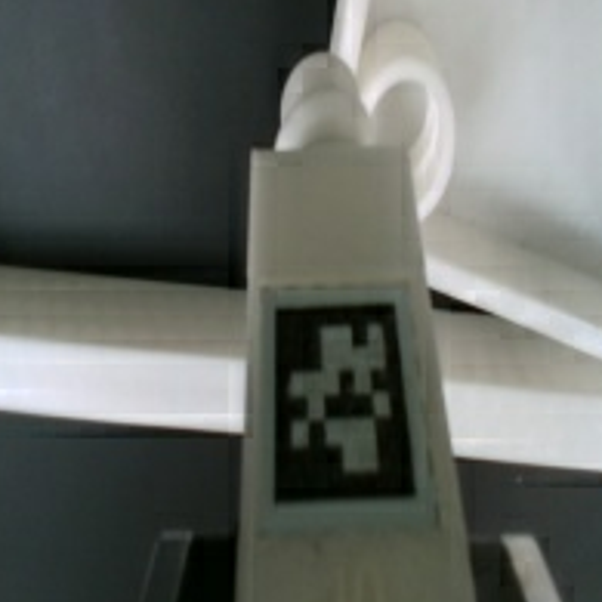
What's the camera's distance to the spot at (517, 205)?

~0.189 m.

Find the depth of the spot at (26, 57).

~0.184 m.

Tell me the distance from the viewpoint to the spot at (492, 162).

~0.185 m.

Which is closer to the camera if you compare the spot at (591, 20) and the spot at (106, 260)?

The spot at (591, 20).

What's the distance to the spot at (217, 421) from the camera position?

~0.190 m.

